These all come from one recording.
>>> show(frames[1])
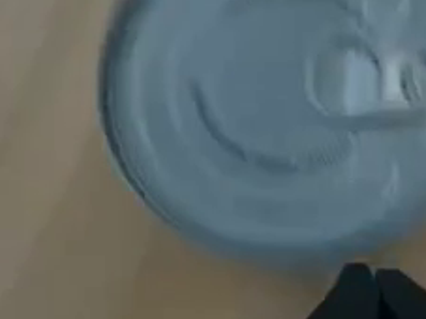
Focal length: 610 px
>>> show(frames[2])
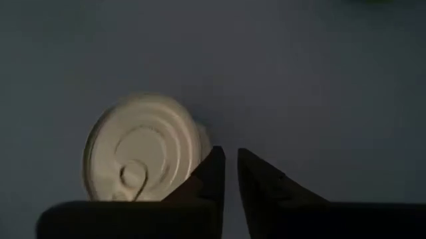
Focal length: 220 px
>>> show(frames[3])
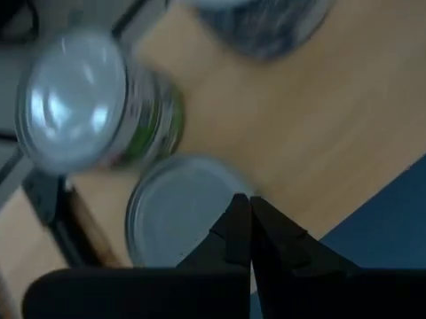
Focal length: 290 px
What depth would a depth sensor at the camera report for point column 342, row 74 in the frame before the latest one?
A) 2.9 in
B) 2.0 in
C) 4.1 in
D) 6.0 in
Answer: D
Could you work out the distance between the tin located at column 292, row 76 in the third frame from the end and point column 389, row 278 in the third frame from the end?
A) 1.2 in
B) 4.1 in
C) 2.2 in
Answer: C
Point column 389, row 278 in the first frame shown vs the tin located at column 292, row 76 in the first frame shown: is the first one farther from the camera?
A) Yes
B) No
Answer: B
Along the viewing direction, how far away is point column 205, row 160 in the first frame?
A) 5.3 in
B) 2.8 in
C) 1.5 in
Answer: A
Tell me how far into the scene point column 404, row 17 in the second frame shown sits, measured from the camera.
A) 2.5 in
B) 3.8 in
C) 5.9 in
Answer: C
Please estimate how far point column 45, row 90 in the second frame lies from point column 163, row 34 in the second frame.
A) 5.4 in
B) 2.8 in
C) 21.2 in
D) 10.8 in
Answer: A
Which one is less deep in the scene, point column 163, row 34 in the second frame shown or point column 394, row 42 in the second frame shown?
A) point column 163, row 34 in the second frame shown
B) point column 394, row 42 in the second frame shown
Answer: B
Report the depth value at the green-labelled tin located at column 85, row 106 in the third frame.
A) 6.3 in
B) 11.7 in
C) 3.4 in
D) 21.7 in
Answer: A
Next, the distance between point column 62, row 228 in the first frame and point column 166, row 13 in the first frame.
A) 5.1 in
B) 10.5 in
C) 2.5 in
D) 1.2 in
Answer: C
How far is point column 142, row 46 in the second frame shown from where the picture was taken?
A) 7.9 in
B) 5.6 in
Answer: A
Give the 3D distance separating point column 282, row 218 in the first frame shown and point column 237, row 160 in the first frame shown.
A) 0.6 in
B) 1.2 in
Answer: A
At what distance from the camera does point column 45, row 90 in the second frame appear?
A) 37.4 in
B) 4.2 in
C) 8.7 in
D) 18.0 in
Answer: C
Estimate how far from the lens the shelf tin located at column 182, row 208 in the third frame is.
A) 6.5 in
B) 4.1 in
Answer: A
